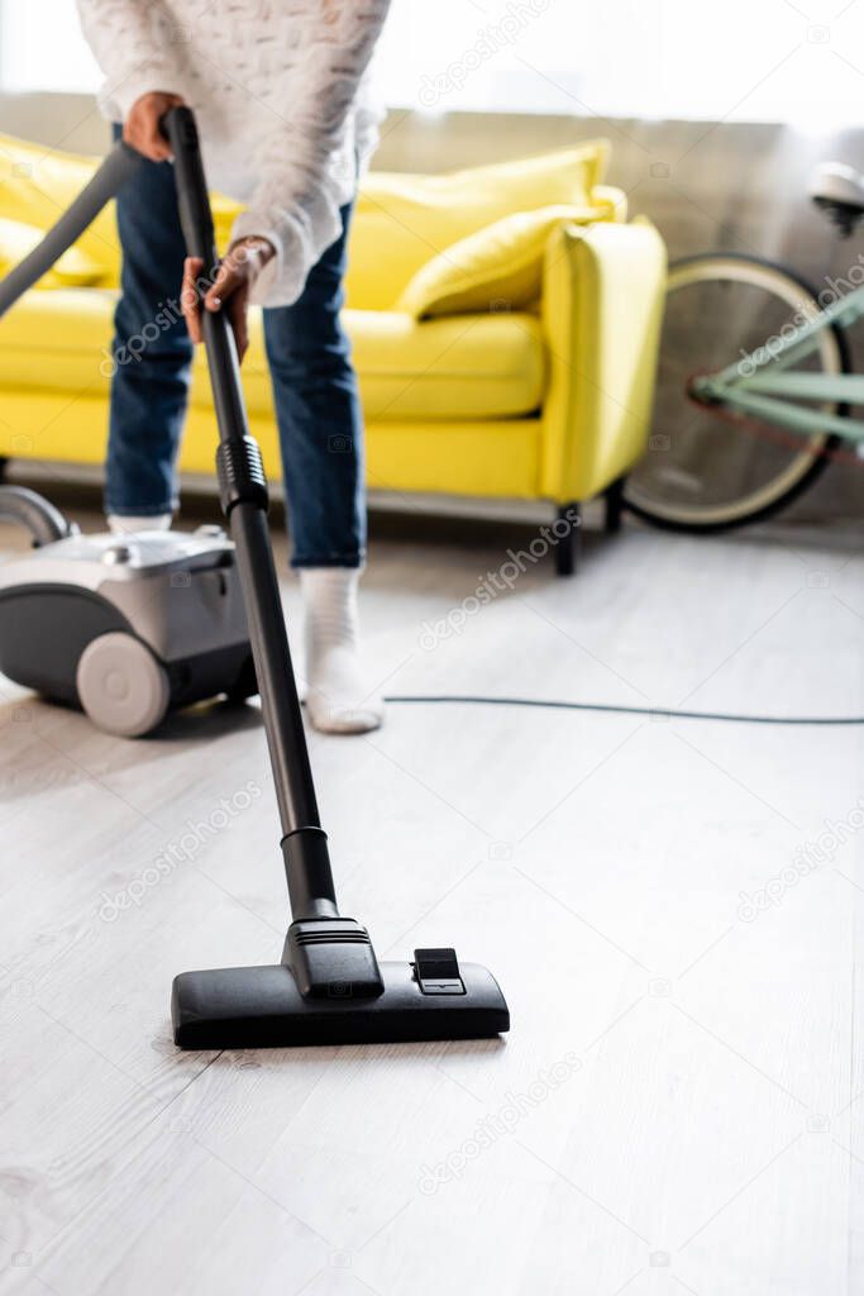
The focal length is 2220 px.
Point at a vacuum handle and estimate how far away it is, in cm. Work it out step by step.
Position in the image: (253, 553)
Endpoints: (181, 106), (318, 916)
Apparent size = sqrt((318 - 181)^2 + (916 - 106)^2) = 822 px
Real size: about 78.5 cm
Depth = focal length * real size / apparent size = 2220 * 78.5 / 822 = 212.0 cm
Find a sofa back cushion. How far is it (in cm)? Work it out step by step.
Position in the image: (453, 213)
Endpoints: (349, 257), (606, 148)
Apparent size = sqrt((606 - 349)^2 + (257 - 148)^2) = 279 px
Real size: about 51.8 cm
Depth = focal length * real size / apparent size = 2220 * 51.8 / 279 = 412.2 cm
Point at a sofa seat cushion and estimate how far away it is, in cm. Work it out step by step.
Position in the image: (448, 366)
Endpoints: (356, 361), (544, 371)
Apparent size = sqrt((544 - 356)^2 + (371 - 361)^2) = 188 px
Real size: about 31.9 cm
Depth = focal length * real size / apparent size = 2220 * 31.9 / 188 = 376.7 cm
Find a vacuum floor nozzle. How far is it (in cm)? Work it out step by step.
Position in the image: (339, 1013)
Endpoints: (171, 1013), (505, 1003)
Apparent size = sqrt((505 - 171)^2 + (1013 - 1003)^2) = 334 px
Real size: about 30.2 cm
Depth = focal length * real size / apparent size = 2220 * 30.2 / 334 = 200.7 cm
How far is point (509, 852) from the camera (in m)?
2.40
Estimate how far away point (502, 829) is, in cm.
246.0
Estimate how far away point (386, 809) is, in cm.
250.4
